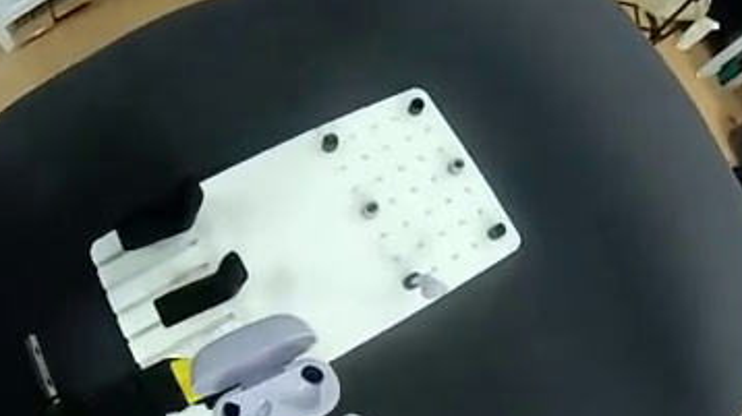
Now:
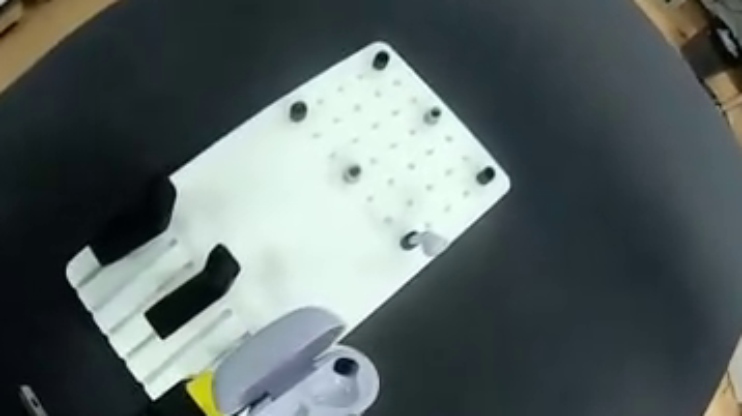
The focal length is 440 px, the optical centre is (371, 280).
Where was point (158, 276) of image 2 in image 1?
[174, 270]
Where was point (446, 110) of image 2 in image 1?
[470, 163]
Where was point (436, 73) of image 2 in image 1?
[467, 126]
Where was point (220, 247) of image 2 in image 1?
[233, 254]
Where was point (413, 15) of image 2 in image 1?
[455, 67]
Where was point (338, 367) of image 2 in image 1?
[306, 373]
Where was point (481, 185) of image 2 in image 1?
[491, 239]
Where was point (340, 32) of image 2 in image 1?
[383, 73]
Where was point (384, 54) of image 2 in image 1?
[420, 101]
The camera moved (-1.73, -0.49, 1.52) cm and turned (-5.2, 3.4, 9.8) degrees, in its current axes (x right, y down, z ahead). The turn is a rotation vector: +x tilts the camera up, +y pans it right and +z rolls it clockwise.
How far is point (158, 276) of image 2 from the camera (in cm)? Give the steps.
Match in image 1: (174, 270)
Lens distortion: too large to triangulate
Estimated depth: about 25.9 cm
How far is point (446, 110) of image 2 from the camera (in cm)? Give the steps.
Match in image 1: (470, 163)
Lens distortion: too large to triangulate
Estimated depth: about 31.7 cm
